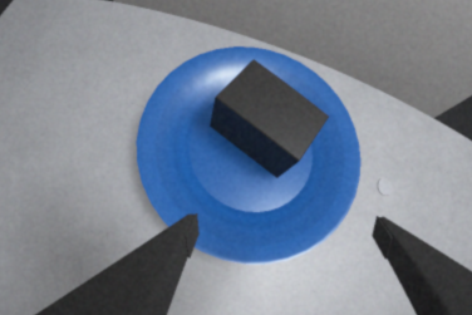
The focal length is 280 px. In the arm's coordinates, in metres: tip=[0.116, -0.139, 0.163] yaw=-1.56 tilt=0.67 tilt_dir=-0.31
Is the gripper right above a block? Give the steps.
Block: pixel (266, 118)
Where the gripper would land if lowered vertically: (241, 235)
Offset right in the image ≈ 0.006 m
Offset up in the image ≈ 0.075 m
Image right, in the arm's axes = (cos(yaw), sin(yaw)) = (cos(-1.56), sin(-1.56)) = (0.011, -1.000)
Image up, in the arm's axes = (-sin(yaw), cos(yaw)) = (1.000, 0.011)
Move = offset right · image right + offset up · image up = 0.006 · (0.011, -1.000) + 0.075 · (1.000, 0.011) = (0.075, -0.005) m
Goal = tip + move = (0.116, -0.139) + (0.075, -0.005) = (0.191, -0.144) m
Distance to move = √(0.075² + (-0.005)²) = 0.075 m
Lined up (within 0.02 m)? 0.075 ≥ 0.02, so no
